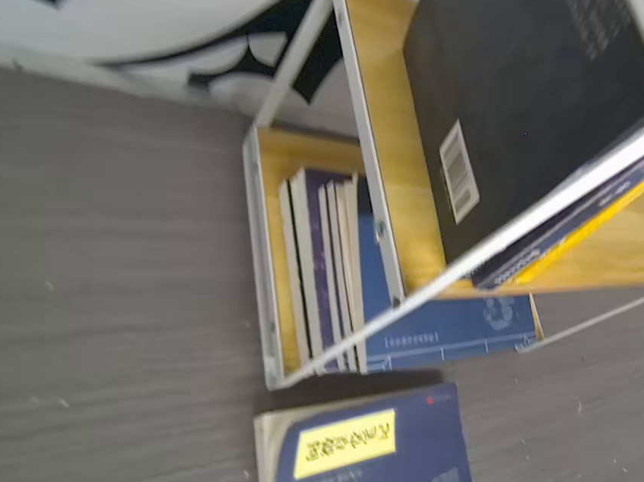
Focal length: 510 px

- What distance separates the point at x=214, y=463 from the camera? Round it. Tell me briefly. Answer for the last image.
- Its depth is about 38cm.
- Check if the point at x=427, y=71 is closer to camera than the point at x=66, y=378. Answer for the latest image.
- Yes
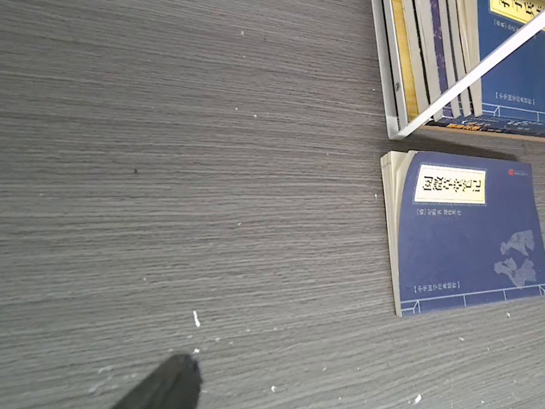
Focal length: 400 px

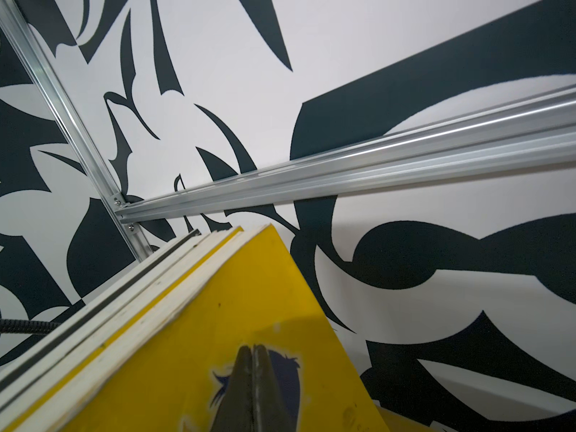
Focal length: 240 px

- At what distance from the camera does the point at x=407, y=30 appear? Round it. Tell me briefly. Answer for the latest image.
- I'd say 17cm.
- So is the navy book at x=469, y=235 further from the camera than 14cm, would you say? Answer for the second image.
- Yes
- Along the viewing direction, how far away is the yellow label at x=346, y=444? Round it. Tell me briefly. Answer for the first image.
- That's 40cm.
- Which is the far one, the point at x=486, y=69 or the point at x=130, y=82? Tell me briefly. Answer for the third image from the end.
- Looks like the point at x=130, y=82.
